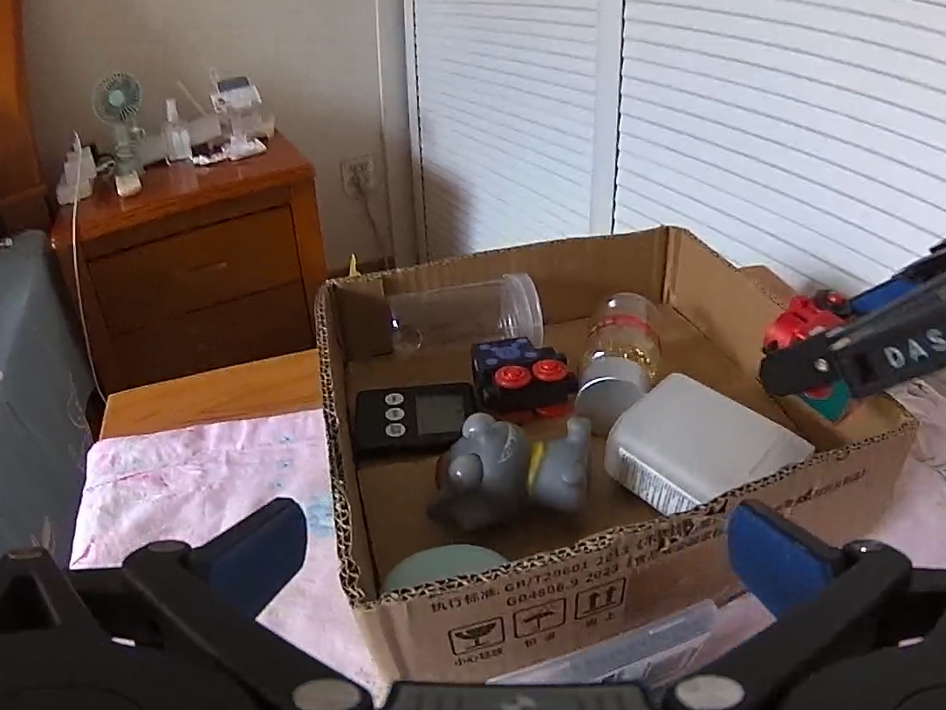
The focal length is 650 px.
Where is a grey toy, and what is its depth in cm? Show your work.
Pixel: (493, 472)
Edges: (439, 469), (587, 477)
Apparent size = √((587 − 439)² + (477 − 469)²) = 148 px
Real size ≈ 6.5 cm
Depth = focal length × real size ÷ apparent size = 650 × 6.5 ÷ 148 = 28.5 cm
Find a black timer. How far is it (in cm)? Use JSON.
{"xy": [396, 420], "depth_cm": 34.9}
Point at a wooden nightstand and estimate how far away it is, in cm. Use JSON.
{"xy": [202, 271], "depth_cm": 102.1}
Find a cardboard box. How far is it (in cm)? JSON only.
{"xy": [586, 578], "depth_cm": 21.9}
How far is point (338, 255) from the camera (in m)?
1.57
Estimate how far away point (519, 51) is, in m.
0.99
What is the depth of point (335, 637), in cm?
26.3
